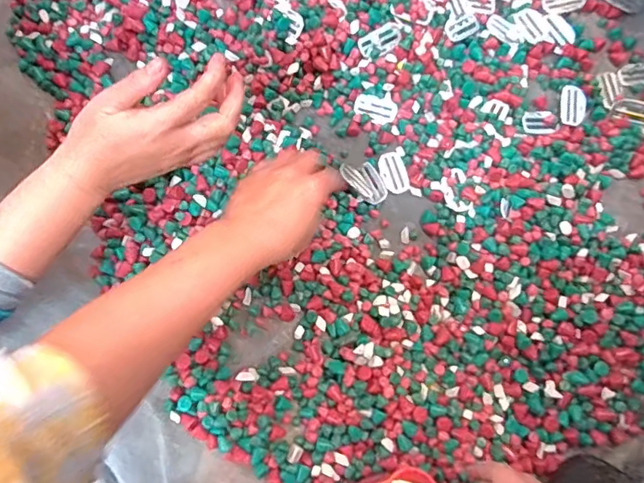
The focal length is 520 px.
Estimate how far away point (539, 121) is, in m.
0.58
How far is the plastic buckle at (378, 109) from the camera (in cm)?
58.8
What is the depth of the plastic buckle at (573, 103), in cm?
58.3
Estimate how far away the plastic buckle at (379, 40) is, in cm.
57.4
